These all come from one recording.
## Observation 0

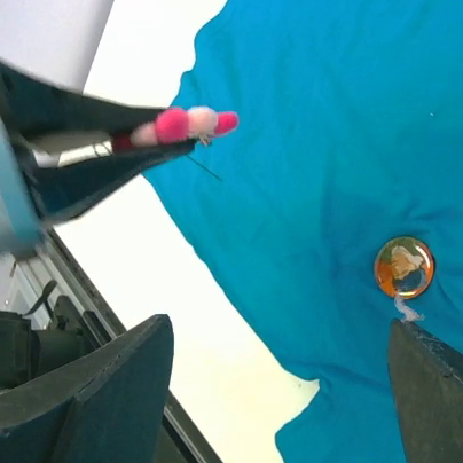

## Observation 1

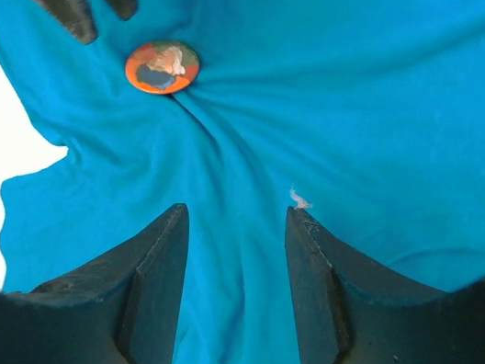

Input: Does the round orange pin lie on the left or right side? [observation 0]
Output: Right
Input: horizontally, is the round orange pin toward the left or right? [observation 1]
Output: Left
